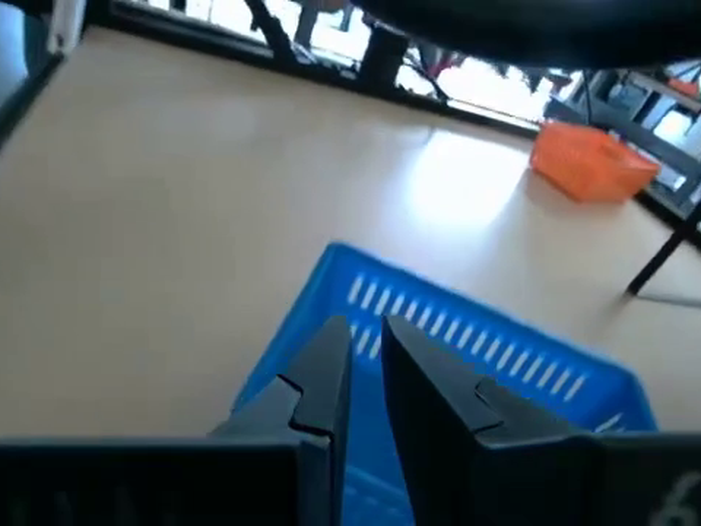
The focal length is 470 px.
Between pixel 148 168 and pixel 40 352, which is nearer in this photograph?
pixel 40 352

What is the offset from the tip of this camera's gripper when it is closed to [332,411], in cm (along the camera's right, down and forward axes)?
(-0.9, 0.1, -4.5)

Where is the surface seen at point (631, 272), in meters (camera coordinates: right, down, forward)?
(0.283, 0.009, 0.483)

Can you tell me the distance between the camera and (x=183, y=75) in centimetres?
48.9

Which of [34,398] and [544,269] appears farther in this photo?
[544,269]

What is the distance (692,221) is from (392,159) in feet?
0.883

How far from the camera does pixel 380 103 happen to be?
64.7cm

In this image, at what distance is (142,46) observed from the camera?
51.7 cm

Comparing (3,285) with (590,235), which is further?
(590,235)

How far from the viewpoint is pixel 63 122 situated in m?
0.341

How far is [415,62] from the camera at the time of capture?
0.681 meters

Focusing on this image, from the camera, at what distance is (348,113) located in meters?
0.569

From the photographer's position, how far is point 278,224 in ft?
1.085

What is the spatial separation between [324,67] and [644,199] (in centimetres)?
49.1

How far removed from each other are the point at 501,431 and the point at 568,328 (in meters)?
0.331

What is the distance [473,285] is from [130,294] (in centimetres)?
23.7

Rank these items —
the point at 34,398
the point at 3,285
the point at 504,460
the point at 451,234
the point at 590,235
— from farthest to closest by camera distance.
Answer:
1. the point at 590,235
2. the point at 451,234
3. the point at 3,285
4. the point at 34,398
5. the point at 504,460

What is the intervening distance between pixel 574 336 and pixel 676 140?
3788mm

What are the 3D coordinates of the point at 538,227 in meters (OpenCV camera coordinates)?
(0.192, -0.037, 0.493)

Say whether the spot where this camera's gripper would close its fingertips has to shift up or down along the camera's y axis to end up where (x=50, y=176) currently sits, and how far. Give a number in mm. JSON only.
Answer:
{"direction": "up", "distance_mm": 73}

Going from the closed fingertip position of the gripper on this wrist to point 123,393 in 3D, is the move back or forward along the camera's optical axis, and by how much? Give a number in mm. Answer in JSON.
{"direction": "forward", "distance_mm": 83}

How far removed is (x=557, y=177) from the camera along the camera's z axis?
24.63 inches

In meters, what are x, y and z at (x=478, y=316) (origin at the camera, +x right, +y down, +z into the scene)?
(0.059, 0.025, 0.223)

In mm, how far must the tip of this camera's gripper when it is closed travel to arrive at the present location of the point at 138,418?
129

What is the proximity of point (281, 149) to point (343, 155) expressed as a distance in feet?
0.221

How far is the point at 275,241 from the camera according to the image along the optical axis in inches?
12.34

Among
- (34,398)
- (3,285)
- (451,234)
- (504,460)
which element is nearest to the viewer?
(504,460)
